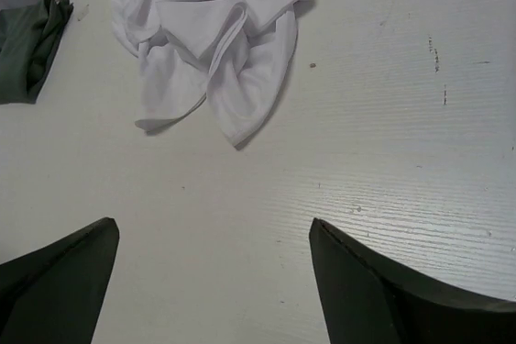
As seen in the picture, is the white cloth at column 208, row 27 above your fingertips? yes
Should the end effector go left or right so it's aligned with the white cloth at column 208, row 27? left
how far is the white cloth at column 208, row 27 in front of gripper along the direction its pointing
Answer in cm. 28.8
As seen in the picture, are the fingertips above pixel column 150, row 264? yes
